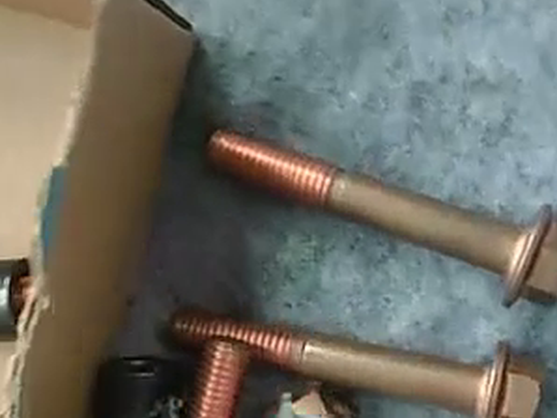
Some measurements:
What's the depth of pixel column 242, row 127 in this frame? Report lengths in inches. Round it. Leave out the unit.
7
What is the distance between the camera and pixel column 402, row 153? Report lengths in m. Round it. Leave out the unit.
0.18
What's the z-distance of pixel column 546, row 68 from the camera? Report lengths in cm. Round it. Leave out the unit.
17
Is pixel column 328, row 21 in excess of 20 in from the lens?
no
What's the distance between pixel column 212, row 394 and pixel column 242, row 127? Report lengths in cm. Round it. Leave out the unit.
6
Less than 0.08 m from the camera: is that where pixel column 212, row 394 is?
no
